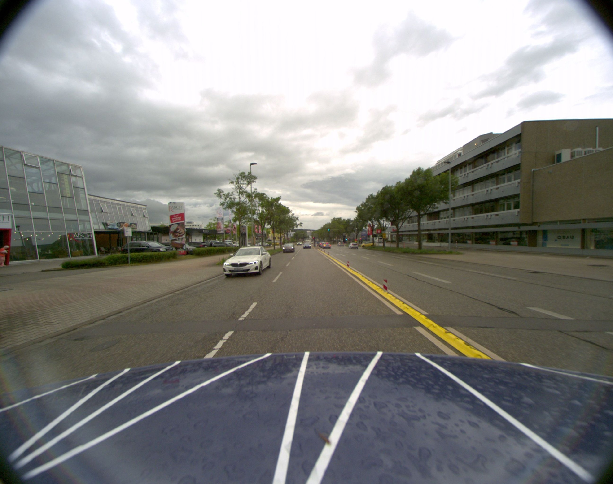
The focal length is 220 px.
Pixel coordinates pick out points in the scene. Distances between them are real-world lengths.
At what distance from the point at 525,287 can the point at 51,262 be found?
112 ft

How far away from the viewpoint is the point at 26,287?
8.29 m

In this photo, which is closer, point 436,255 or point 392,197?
point 436,255

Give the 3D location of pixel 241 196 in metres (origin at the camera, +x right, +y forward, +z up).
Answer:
(-5.57, 18.10, 4.03)

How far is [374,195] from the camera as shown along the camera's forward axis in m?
38.5

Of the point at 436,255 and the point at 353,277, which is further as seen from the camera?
the point at 436,255

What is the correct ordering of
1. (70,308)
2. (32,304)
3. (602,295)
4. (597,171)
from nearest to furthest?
(70,308) → (32,304) → (602,295) → (597,171)

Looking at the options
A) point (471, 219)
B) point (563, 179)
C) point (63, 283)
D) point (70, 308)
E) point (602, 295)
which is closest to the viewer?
point (70, 308)

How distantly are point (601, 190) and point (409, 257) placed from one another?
19.3m

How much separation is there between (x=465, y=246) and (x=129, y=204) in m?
58.8

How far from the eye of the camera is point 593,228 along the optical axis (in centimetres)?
2234

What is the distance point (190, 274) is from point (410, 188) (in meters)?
25.0

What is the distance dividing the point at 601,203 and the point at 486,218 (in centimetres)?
1246

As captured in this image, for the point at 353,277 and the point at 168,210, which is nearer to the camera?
the point at 353,277

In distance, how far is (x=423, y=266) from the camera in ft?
47.0

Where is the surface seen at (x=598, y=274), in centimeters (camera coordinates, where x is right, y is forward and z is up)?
(1356, 1005, -142)

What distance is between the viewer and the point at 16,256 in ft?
62.3

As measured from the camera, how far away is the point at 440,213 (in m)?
48.1

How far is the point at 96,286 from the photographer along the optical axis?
8564 mm

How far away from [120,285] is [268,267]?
6.97 meters

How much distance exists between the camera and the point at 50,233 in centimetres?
2134

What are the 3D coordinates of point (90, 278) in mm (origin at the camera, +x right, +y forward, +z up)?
(-10290, 10187, -1636)

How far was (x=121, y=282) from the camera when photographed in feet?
30.8
